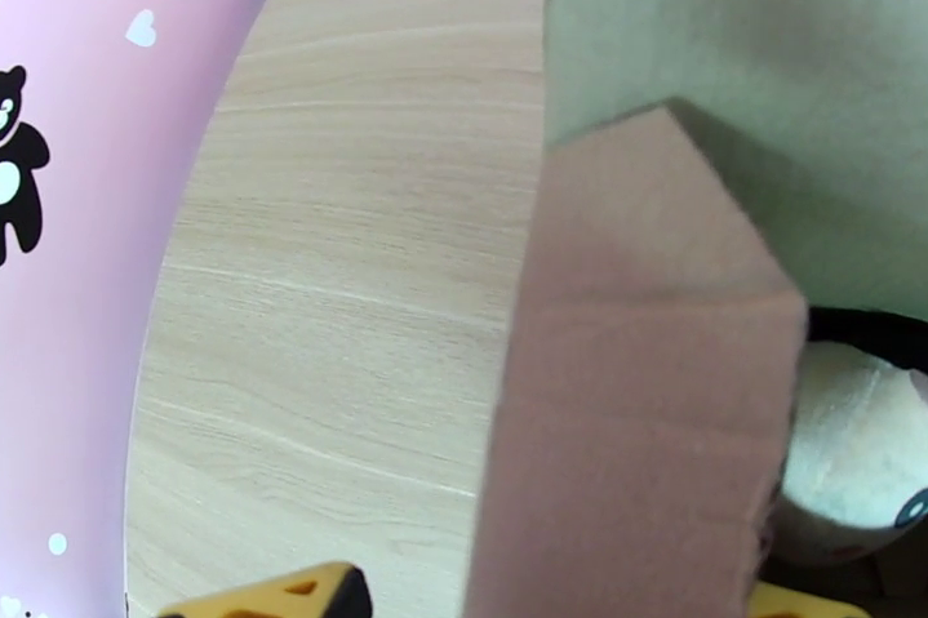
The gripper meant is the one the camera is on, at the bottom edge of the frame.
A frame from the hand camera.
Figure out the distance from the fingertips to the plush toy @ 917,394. approx. 5.3 inches
